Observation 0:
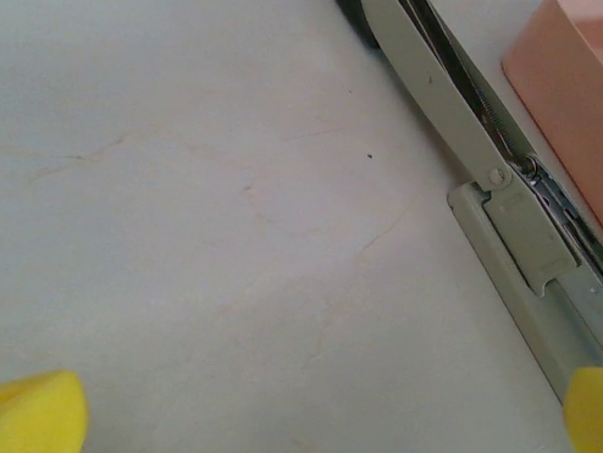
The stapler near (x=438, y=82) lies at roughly nineteen centimetres from the camera.
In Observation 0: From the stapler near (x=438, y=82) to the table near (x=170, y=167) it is eleven centimetres.
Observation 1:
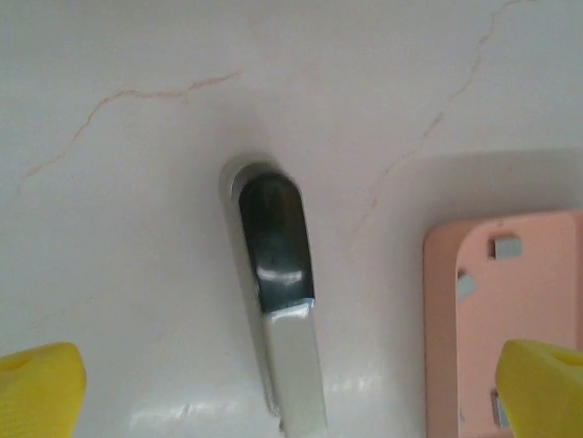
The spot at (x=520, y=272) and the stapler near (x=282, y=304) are eighteen centimetres apart.
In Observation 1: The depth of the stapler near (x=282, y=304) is nineteen centimetres.
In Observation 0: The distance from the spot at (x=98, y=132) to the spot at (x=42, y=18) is five centimetres.
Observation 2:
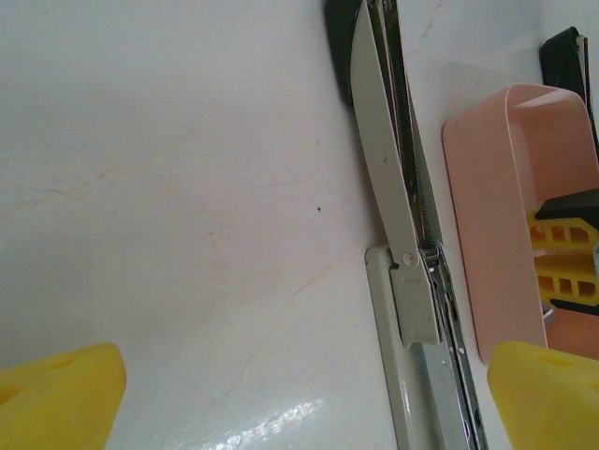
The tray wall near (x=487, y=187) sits twenty-one centimetres from the camera.
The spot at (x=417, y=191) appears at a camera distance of seventeen centimetres.
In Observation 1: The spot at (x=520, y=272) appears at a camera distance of twenty-seven centimetres.
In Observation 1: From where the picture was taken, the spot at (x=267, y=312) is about nineteen centimetres away.
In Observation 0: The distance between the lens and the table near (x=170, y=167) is fifteen centimetres.
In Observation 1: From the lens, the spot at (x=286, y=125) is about twenty-three centimetres away.
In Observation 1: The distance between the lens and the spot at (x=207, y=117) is twenty-two centimetres.
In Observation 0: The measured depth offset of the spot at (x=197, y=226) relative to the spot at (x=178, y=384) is two centimetres.
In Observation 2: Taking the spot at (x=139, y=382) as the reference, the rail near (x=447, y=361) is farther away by five centimetres.
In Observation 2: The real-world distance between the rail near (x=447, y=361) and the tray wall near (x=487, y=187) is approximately ten centimetres.
